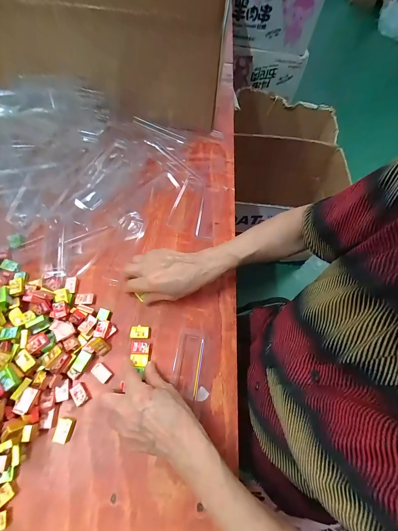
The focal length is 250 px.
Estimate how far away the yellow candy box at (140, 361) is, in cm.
34.8
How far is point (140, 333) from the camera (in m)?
0.361
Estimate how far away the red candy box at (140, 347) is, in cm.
35.7
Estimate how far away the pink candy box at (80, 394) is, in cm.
32.6
